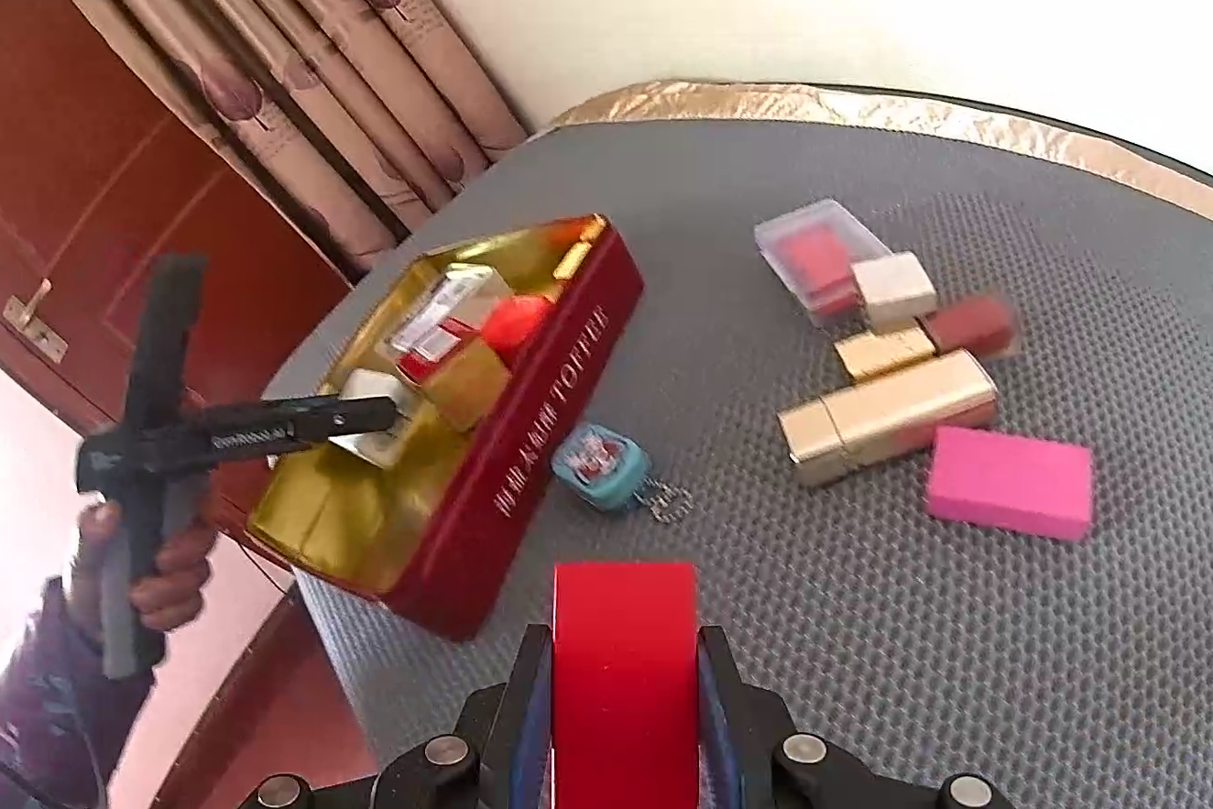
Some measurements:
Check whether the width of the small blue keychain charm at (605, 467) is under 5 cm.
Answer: yes
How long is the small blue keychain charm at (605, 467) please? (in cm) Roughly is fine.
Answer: Estimated 6 cm.
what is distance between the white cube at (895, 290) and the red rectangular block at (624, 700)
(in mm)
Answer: I'd say 192 mm.
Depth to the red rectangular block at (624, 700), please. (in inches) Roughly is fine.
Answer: Maybe 4 in.
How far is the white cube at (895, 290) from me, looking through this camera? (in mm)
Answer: I'd say 201 mm.
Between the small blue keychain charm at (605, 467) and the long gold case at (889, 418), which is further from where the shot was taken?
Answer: The small blue keychain charm, it's more distant.
